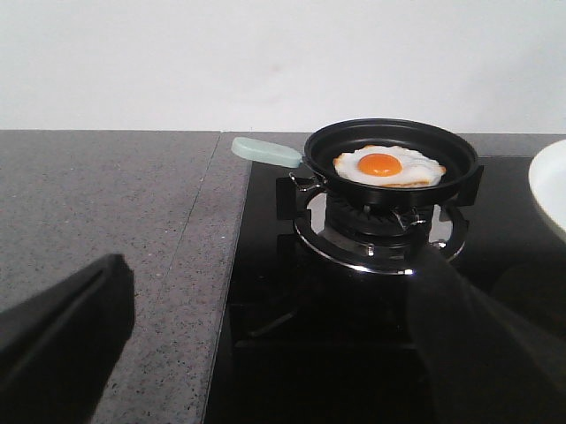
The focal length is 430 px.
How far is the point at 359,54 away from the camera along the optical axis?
0.646 metres

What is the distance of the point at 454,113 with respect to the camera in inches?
27.32

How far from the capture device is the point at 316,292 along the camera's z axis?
375 millimetres

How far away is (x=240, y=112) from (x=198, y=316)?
410mm

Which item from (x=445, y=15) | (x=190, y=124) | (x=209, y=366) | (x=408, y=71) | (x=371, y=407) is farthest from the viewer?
(x=190, y=124)

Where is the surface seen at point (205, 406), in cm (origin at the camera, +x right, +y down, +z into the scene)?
(-5.1, 14.0, 28.5)

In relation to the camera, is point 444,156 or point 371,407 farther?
point 444,156

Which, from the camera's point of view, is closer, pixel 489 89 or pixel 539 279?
pixel 539 279

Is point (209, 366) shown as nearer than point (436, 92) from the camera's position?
Yes

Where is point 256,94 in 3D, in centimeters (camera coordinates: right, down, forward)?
(-4.2, -15.3, 68.0)

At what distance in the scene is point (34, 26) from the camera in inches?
24.69

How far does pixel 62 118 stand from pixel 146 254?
394mm

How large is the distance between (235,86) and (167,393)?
1.583 ft

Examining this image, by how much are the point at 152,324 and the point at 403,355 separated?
19.5 cm

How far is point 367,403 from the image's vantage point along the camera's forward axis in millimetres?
287

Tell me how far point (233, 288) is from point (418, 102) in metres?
0.458

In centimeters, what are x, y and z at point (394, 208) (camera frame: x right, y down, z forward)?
(9.8, 1.5, 38.3)

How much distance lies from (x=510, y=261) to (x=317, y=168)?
8.07 inches

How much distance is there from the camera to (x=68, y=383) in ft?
0.259

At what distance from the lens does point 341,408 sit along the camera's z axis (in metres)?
0.283

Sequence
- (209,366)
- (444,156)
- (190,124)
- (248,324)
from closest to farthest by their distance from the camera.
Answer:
(209,366) < (248,324) < (444,156) < (190,124)

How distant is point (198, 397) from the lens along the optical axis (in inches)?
11.55

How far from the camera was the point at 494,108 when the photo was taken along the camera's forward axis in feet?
2.261
